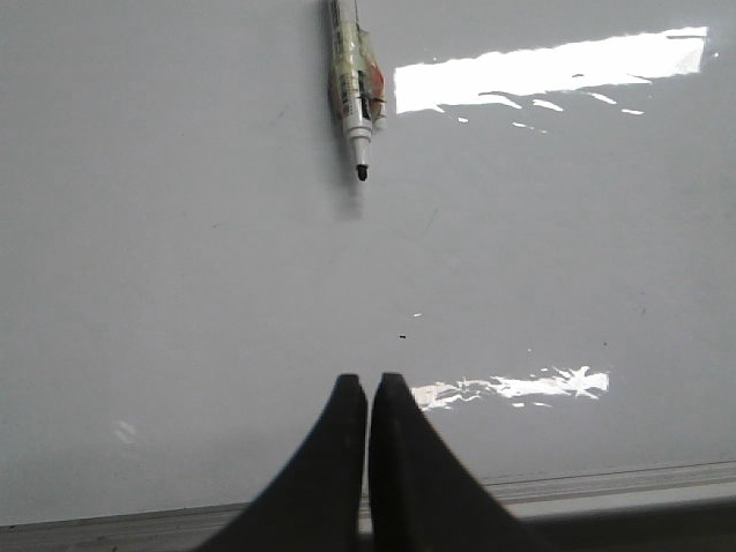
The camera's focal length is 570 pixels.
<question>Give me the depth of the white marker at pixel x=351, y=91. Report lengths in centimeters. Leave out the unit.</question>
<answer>28.4</answer>
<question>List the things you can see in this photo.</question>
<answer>A glossy whiteboard, a capless marker, and the dark jaws of a gripper are in view.</answer>
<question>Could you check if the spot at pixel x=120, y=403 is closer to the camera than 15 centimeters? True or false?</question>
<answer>false</answer>
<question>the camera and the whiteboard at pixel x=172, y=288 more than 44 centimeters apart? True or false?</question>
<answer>false</answer>
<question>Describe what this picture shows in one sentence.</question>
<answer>A dark gripper points toward a shiny, mostly empty whiteboard with a black-tipped marker near the top and bright light reflecting off its surface.</answer>
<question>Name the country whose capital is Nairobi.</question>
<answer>Kenya</answer>
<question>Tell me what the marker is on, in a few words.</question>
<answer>On the whiteboard</answer>
